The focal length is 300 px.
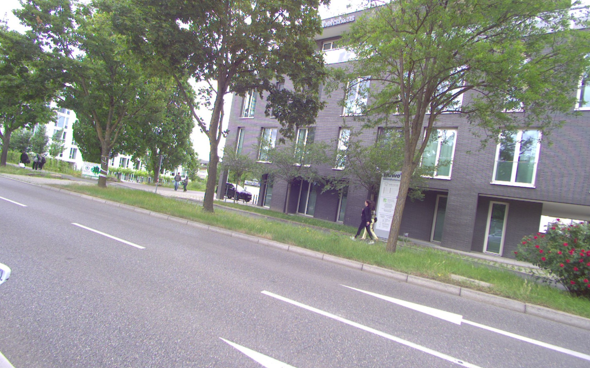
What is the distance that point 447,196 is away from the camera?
17.5m

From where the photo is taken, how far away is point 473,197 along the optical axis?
598 inches

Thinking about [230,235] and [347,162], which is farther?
[347,162]

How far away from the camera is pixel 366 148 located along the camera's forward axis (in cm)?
1598

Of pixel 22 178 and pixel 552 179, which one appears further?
pixel 22 178

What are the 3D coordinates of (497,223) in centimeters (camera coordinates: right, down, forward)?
(1061, 201, 1590)

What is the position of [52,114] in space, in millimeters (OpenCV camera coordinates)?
(-20738, -5692, 26246)

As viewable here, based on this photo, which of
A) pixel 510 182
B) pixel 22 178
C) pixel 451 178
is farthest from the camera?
pixel 22 178

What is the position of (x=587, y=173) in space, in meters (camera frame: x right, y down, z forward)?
(12.37, -0.41, 12.86)

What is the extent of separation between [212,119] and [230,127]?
592 inches

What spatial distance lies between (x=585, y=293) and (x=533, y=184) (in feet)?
30.8

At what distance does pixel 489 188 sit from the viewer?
584 inches

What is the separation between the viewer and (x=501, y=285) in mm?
6356

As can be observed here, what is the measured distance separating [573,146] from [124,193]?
70.6 feet

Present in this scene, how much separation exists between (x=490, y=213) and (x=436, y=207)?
2661 millimetres

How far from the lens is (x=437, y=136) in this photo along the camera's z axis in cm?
962

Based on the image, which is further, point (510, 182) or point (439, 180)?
point (439, 180)

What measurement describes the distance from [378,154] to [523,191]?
684 centimetres

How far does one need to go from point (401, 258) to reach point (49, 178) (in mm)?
25984

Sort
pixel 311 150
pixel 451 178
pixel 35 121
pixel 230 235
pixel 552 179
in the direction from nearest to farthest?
pixel 230 235, pixel 552 179, pixel 451 178, pixel 311 150, pixel 35 121

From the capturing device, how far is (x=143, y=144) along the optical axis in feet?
113

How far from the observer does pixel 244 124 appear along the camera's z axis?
25.6m

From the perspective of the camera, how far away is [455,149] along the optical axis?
1622 centimetres
